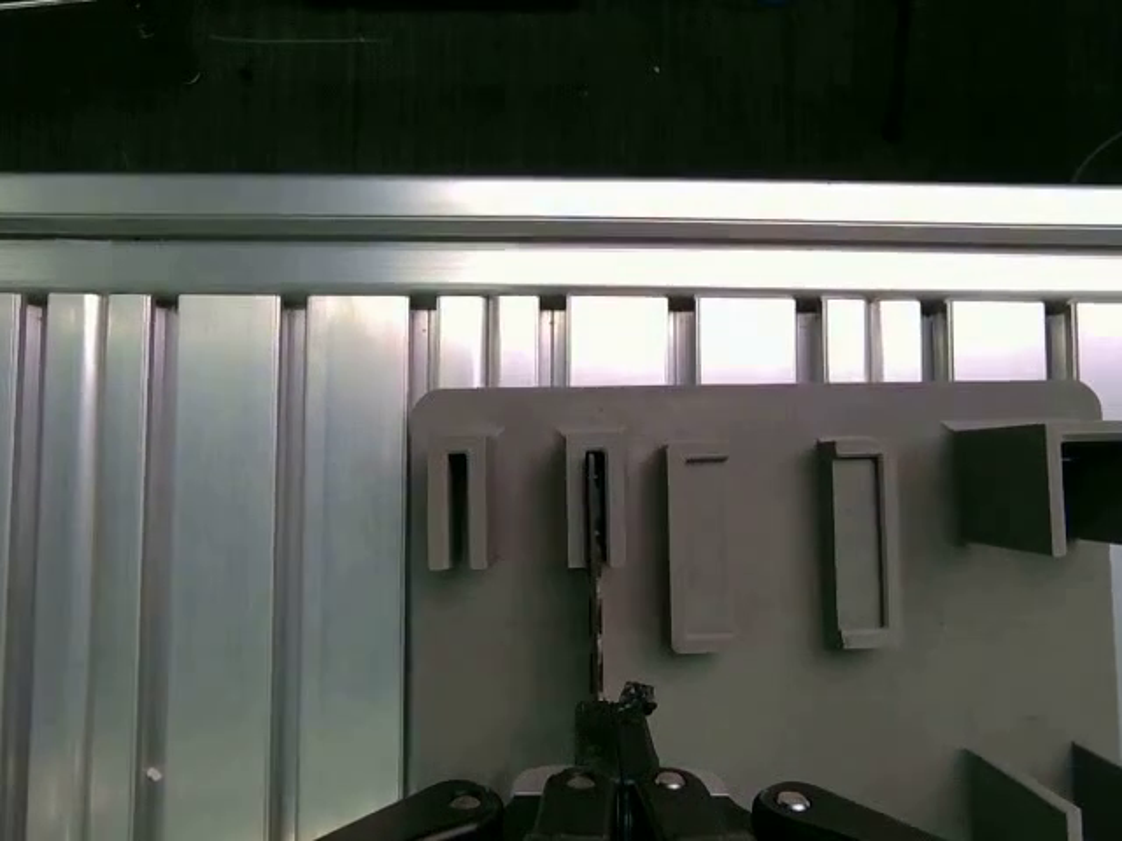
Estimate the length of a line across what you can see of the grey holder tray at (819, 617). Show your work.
True span ≈ 20.9 cm
Edges: (409, 610), (1110, 610)
Apparent span = 1110 − 409 = 701 px
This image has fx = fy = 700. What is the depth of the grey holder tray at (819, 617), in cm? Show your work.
Depth = focal length × true span ÷ apparent span = 700 × 20.9 ÷ 701 = 20.9 cm
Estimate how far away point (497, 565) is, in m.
0.203
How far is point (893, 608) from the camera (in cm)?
19.2
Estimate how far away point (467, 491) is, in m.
0.186
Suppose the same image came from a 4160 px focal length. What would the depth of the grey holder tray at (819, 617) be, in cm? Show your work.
Depth = focal length × true span ÷ apparent span = 4160 × 20.9 ÷ 701 = 124.0 cm
